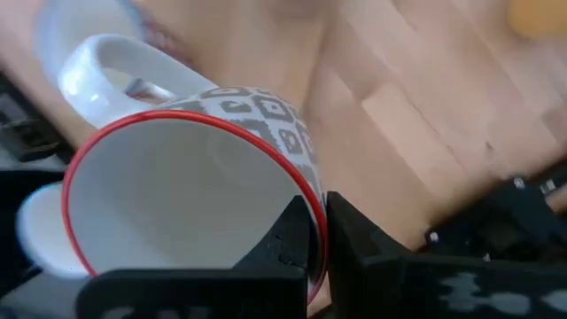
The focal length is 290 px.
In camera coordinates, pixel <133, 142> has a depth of 4.0 in.
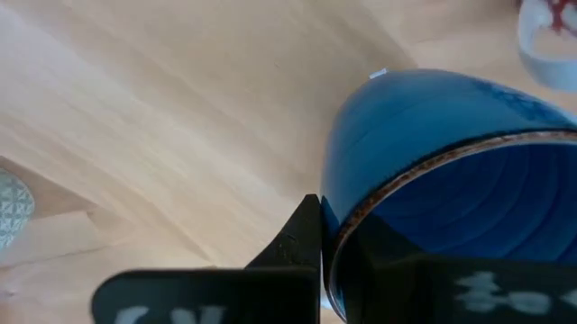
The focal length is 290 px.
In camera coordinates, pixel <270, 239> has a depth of 8.4 in.
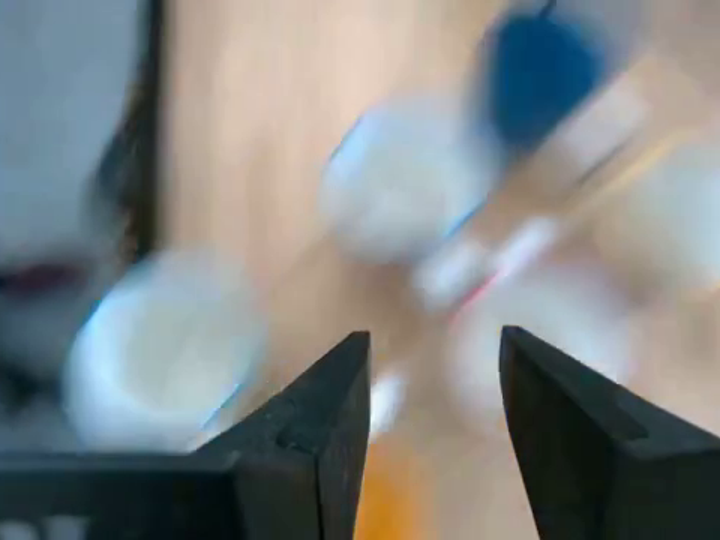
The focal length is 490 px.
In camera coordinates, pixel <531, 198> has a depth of 14.5 in.
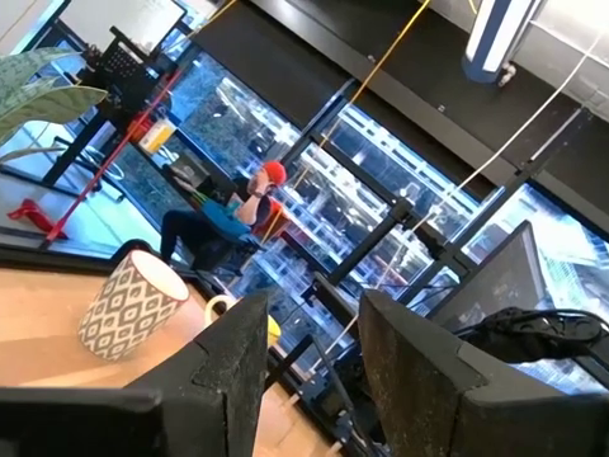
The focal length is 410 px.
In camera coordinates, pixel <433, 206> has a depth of 127.0 in.
